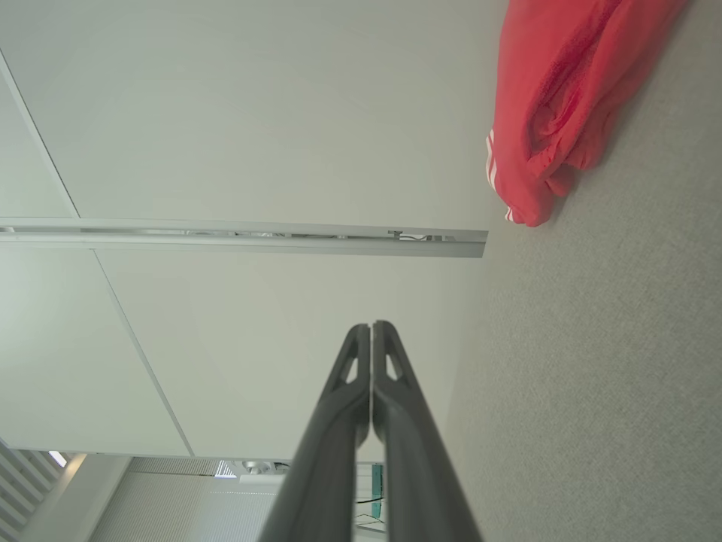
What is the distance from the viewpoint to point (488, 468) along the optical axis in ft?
1.40

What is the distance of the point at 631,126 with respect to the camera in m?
0.25

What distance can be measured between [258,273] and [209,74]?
31.0 centimetres

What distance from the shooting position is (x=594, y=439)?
24.7 cm

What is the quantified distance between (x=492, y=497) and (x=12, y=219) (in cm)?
86.3

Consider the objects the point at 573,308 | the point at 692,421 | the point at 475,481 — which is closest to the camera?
the point at 692,421

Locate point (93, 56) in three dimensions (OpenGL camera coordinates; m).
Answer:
(-0.350, 0.280, -0.502)

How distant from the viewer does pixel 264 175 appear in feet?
1.90

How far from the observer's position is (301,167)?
0.57 meters

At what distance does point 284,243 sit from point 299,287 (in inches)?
3.53

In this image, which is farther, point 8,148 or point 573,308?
point 8,148

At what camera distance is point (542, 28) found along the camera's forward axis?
26.5 cm

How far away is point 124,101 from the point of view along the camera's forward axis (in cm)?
53.0

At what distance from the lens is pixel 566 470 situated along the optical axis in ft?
0.90

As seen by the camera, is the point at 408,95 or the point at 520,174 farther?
the point at 408,95

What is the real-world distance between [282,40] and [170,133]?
0.21 meters

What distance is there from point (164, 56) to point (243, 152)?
5.73 inches

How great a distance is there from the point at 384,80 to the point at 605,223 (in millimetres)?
365

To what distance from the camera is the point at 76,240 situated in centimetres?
65.3

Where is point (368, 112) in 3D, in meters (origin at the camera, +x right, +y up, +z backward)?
(0.010, 0.220, -0.537)

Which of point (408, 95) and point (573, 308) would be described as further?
point (408, 95)

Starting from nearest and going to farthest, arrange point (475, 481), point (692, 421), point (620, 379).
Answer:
1. point (692, 421)
2. point (620, 379)
3. point (475, 481)

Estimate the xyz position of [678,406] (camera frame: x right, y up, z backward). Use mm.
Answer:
(171, -72, -187)
